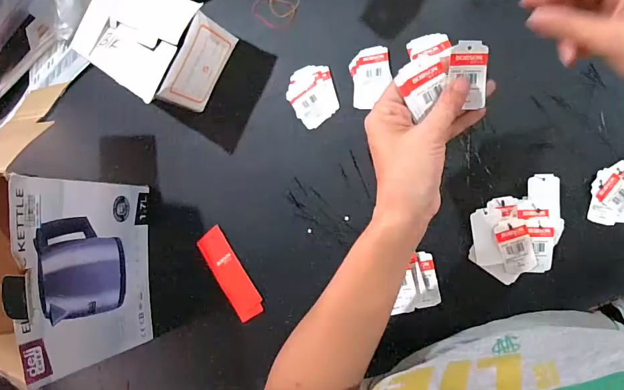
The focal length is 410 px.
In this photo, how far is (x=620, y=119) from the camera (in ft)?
1.045

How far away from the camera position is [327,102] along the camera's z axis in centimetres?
43.7

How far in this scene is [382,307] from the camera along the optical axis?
0.319 metres

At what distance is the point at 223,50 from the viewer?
0.471m

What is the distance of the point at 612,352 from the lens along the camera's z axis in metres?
0.193

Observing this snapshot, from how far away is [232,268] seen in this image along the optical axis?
1.543 feet

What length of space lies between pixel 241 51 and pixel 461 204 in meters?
0.321

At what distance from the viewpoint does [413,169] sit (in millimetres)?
280

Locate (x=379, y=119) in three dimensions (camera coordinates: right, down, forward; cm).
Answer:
(5.0, -5.8, 30.5)

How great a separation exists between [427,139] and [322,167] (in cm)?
17.0

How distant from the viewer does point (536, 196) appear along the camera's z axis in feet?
1.145

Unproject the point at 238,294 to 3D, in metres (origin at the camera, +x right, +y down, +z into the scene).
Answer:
(-0.091, 0.112, 0.464)

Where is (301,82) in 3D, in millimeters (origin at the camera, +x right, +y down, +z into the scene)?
(-16, -123, 448)

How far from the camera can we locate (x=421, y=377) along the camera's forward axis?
25.0 cm
